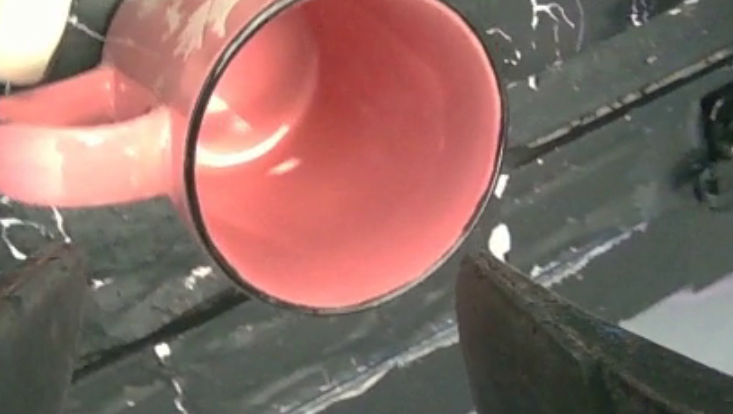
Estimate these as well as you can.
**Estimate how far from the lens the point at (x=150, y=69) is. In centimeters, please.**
It's roughly 19.4cm from the lens.

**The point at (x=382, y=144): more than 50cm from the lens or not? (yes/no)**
no

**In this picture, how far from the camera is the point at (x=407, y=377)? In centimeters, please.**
That's 38.2cm.

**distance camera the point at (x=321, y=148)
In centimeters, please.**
It's 26.5cm away.

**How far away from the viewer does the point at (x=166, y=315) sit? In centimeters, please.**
Looks like 31.5cm.

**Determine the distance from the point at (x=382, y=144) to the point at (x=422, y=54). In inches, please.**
About 1.4in apart.

